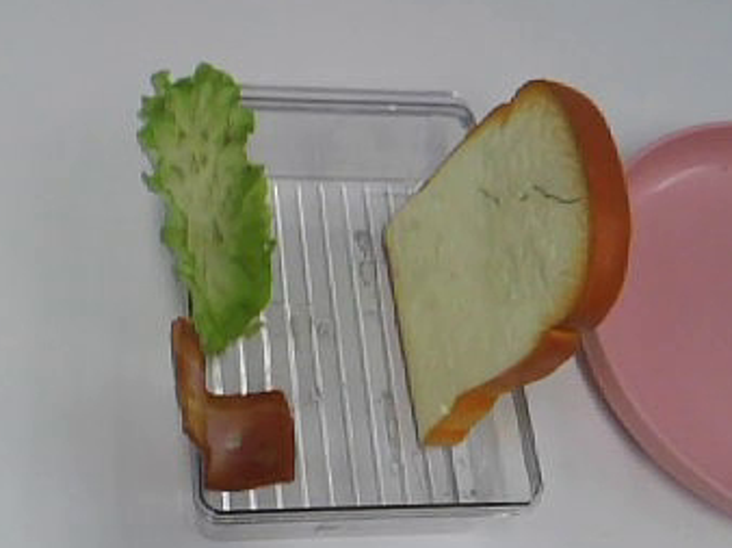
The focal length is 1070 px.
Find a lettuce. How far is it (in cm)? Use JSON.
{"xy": [198, 124], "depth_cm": 42.7}
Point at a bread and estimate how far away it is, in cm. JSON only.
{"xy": [510, 243], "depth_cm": 39.6}
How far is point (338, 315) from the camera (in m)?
0.479
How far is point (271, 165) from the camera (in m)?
0.496
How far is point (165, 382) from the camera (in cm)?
45.2
